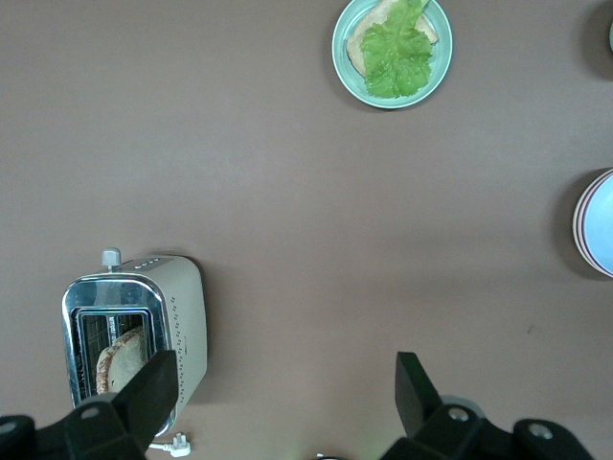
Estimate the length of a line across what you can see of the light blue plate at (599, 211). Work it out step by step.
Physical span ≈ 12.8 cm
Edges: (598, 187), (598, 264)
Apparent span = 264 - 187 = 77 px
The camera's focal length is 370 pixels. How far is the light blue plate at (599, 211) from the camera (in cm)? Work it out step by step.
Distance = focal length × physical span / apparent span = 370 × 12.8 / 77 = 61.5 cm
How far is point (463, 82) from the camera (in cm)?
63.3
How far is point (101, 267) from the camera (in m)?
0.688
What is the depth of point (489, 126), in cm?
63.9
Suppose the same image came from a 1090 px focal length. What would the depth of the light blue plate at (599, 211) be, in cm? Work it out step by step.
Distance = focal length × physical span / apparent span = 1090 × 12.8 / 77 = 181.2 cm
